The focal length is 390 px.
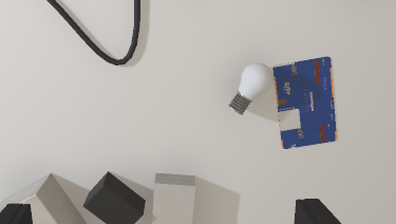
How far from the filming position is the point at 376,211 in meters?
0.429

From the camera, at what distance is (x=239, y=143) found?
0.399 metres

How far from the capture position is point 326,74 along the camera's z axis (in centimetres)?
38.4

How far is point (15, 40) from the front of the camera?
35.8 centimetres

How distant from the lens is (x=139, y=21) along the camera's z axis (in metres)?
0.355

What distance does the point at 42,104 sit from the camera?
0.376 metres

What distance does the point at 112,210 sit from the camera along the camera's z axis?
0.379m

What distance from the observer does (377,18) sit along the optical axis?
0.372 m
